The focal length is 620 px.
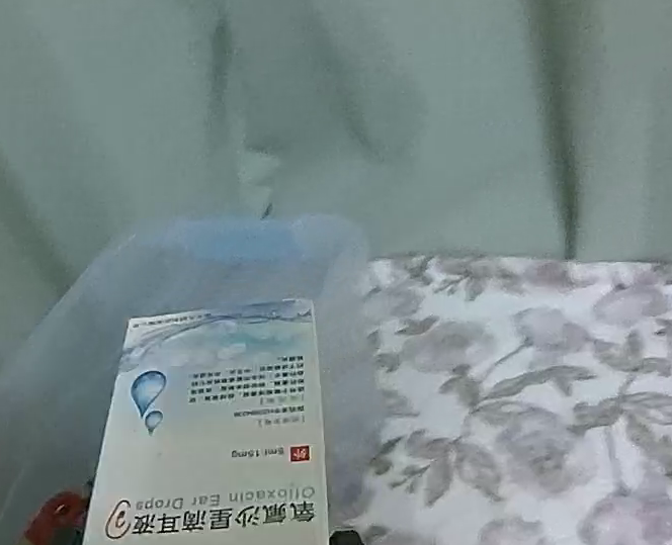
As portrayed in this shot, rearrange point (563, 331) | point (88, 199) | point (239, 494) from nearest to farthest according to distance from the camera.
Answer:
point (239, 494)
point (563, 331)
point (88, 199)

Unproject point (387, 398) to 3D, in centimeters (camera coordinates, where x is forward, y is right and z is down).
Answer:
(47.2, 4.1, 9.6)

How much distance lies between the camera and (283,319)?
0.488 feet

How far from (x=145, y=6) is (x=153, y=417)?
1.364 feet

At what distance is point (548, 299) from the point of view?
19.88 inches

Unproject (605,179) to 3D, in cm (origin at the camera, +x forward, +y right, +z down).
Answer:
(43.7, 20.6, -7.5)

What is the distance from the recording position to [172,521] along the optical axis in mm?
98

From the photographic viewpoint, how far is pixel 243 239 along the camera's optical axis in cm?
41.1

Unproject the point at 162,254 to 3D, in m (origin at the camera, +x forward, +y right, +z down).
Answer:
(0.447, -0.127, -0.015)

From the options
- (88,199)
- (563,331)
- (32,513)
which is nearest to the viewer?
(32,513)

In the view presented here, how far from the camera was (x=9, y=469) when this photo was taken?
0.349m

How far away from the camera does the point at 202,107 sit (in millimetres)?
514

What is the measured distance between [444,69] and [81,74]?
276 millimetres

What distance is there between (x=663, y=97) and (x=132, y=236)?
1.285 feet

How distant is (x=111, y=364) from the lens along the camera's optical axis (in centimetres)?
43.2

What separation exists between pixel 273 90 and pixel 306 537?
455 millimetres

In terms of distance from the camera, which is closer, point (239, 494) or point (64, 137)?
point (239, 494)

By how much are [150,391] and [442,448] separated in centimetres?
33.0

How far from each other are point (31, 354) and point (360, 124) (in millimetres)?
302

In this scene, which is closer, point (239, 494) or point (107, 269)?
point (239, 494)

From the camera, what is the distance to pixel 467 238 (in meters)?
0.541

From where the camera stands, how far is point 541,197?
0.496 metres

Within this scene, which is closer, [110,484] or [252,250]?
[110,484]
